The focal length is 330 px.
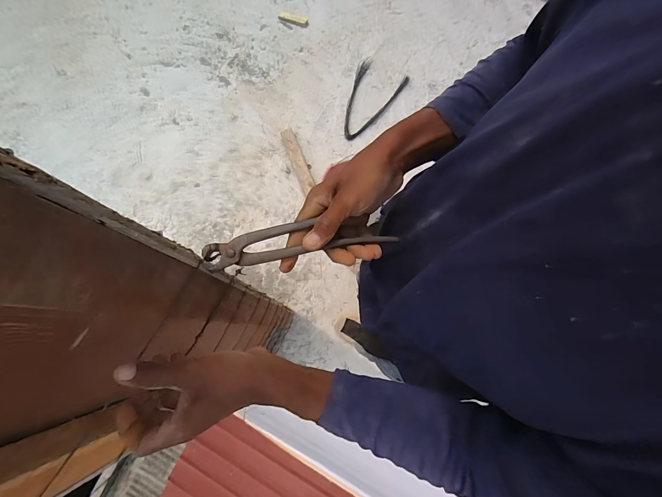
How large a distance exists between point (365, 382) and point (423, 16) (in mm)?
2110

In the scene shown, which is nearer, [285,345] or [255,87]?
[285,345]

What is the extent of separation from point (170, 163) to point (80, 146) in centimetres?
38.9

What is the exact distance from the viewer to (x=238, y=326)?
63.7 cm

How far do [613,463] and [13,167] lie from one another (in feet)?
1.067

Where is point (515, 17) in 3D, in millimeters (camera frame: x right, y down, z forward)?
(983, -1224, 1752)

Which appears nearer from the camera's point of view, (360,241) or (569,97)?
(569,97)

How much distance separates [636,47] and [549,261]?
12.2 centimetres

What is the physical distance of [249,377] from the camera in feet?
1.003

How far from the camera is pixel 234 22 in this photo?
5.778ft

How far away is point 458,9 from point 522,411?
2.232 metres

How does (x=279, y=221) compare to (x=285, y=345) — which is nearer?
(x=285, y=345)

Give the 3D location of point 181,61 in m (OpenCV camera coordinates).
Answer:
(-0.754, -0.939, 1.659)

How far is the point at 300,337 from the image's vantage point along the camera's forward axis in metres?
1.361

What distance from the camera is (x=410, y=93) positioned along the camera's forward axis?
1.668 m

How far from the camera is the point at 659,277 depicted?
0.486 feet

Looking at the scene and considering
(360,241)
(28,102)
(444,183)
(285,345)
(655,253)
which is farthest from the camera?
(28,102)

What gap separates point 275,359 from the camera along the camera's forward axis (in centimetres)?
33.5

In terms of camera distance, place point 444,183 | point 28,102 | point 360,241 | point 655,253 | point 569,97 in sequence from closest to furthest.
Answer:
point 655,253, point 569,97, point 444,183, point 360,241, point 28,102

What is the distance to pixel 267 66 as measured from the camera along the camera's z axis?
5.612 feet

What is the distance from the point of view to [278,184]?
1.524 metres

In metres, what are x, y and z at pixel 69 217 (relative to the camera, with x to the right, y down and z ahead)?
(-0.149, -0.018, 0.188)

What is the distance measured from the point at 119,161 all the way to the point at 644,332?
1.792 metres
